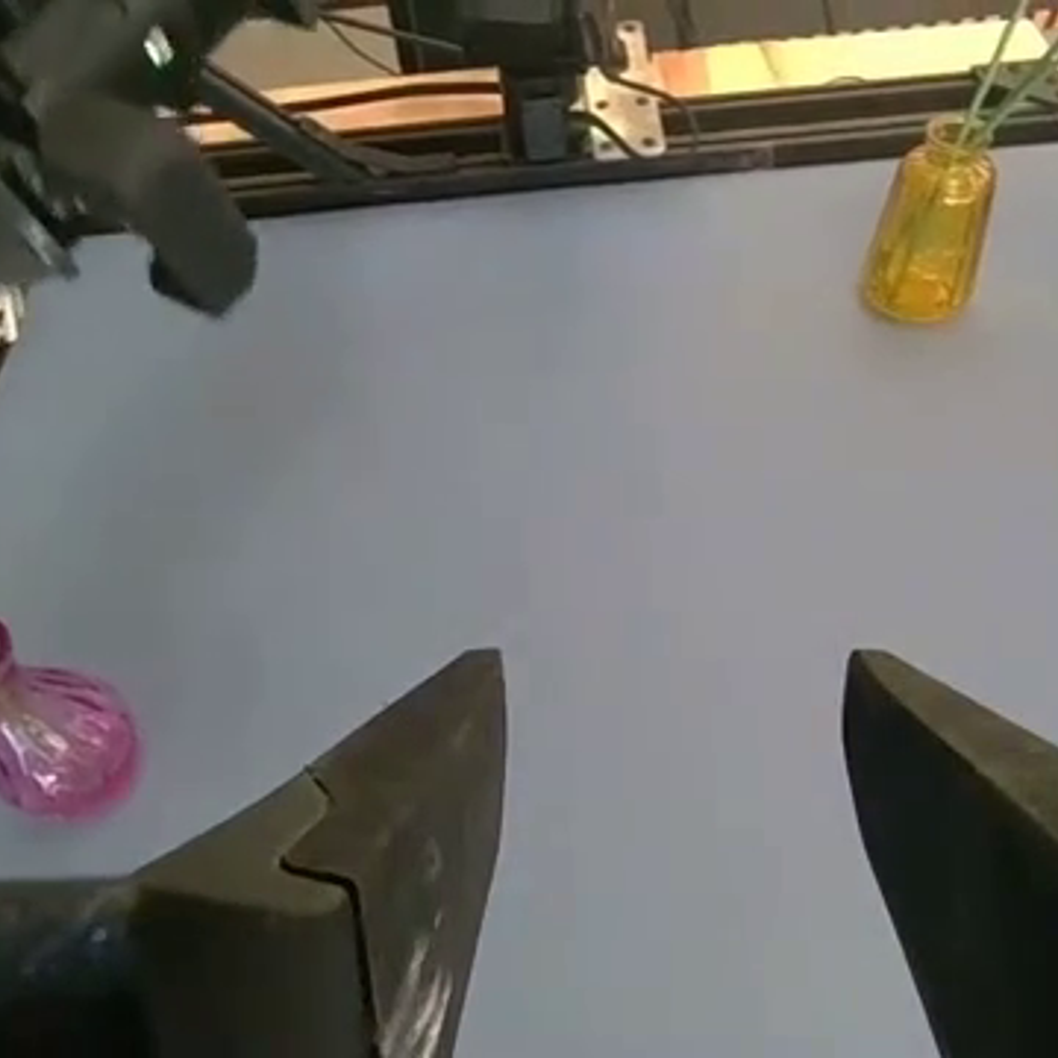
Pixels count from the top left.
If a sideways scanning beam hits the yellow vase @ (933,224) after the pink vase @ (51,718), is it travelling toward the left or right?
right
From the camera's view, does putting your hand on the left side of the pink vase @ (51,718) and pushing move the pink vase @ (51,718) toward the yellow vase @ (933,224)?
yes
